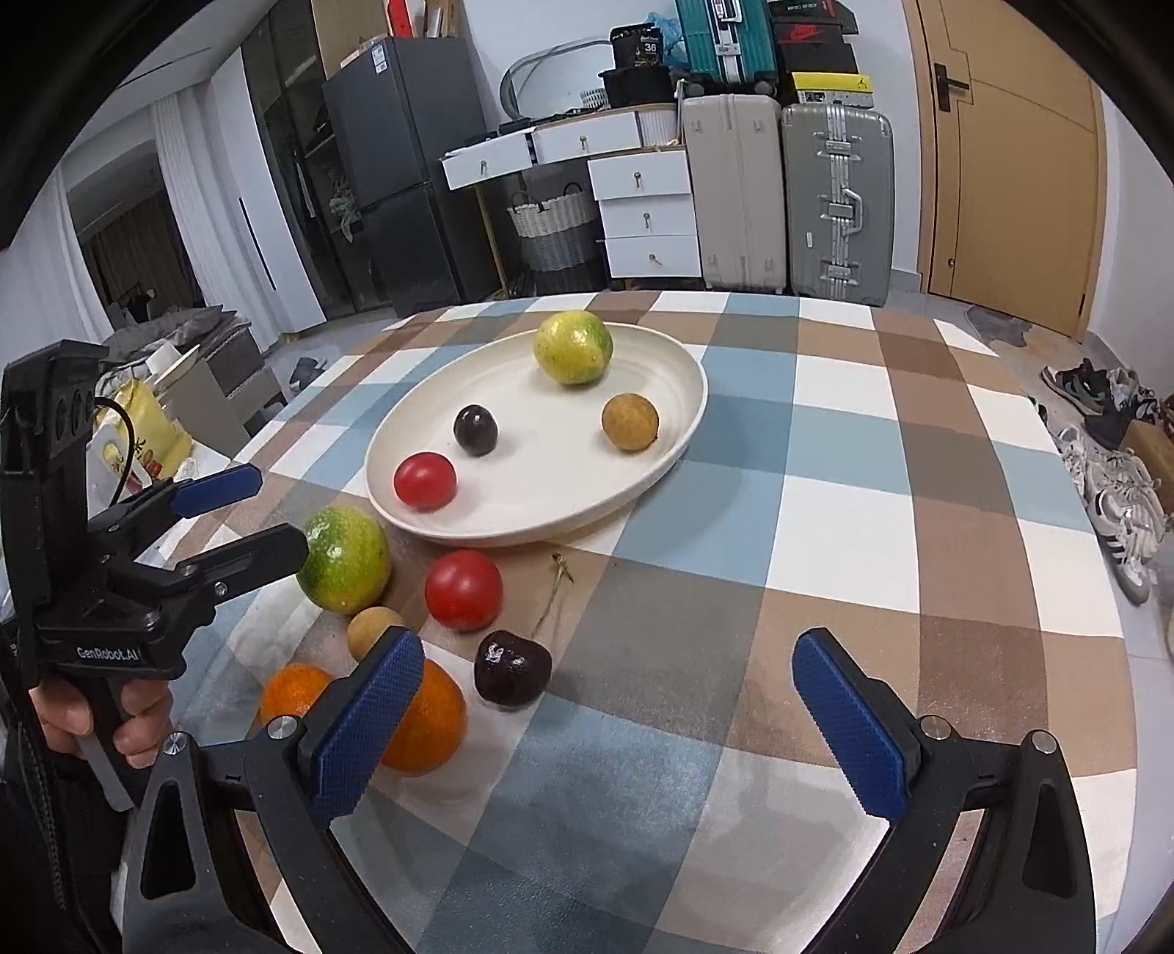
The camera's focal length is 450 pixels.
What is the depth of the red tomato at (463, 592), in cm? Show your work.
True size ~ 3.1 cm
Endpoints: (463, 550), (463, 631)
Size in pixels = 631 - 550 = 81 px
Depth = focal length * true size / size in pixels = 450 * 3.1 / 81 = 17.2 cm
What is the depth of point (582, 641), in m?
0.162
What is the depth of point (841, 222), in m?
1.013
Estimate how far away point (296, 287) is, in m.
2.173
